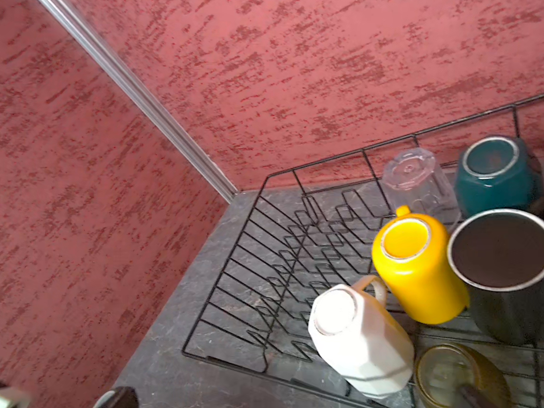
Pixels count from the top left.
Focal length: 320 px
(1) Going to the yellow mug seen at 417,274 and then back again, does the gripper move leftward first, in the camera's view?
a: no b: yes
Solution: a
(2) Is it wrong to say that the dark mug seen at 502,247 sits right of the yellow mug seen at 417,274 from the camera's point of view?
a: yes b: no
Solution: b
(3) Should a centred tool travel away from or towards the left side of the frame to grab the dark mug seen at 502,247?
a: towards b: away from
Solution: b
